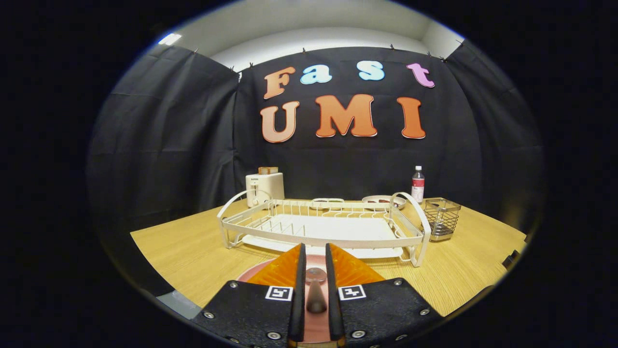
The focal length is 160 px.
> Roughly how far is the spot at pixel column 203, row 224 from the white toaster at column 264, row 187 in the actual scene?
Around 0.286 m.
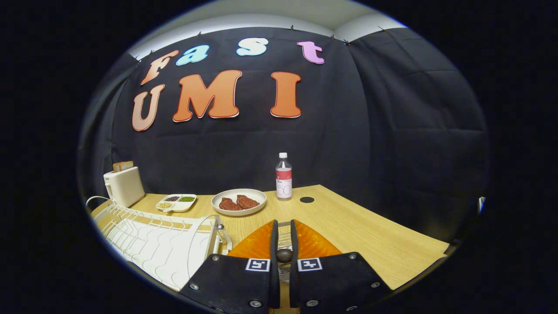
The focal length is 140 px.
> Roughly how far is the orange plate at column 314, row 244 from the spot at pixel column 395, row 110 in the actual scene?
Around 0.857 m.
